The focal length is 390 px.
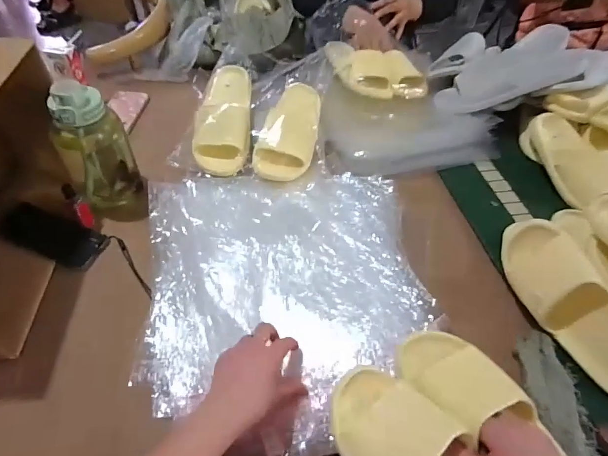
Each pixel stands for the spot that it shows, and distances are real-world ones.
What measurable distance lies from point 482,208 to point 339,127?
32.6 centimetres

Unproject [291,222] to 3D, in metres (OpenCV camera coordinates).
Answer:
(-0.021, -0.008, 0.665)

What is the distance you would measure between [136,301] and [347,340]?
0.430 metres

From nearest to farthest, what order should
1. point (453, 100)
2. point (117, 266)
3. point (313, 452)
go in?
point (313, 452), point (117, 266), point (453, 100)

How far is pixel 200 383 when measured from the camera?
48.5cm

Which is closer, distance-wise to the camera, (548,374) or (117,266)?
(548,374)

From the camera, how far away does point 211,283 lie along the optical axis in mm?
575

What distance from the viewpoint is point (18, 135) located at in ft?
2.560

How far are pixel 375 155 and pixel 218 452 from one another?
62.0 cm

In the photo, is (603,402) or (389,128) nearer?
(603,402)

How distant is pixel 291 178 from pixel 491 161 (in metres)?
0.455

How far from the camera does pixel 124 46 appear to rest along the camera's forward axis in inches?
42.77

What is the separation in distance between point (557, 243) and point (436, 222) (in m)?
0.224

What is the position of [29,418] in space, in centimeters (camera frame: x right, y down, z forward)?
(-40.9, 28.4, 56.2)

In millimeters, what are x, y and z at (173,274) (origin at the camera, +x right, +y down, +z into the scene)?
(-195, 70, 576)

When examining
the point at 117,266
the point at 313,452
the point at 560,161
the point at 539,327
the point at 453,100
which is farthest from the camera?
the point at 453,100

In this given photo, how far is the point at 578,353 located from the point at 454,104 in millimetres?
578

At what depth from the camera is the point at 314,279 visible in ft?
1.966

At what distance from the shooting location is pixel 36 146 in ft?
2.587

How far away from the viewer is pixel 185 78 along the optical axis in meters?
1.080

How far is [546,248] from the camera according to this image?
0.562 meters

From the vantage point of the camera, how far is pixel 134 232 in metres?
0.713
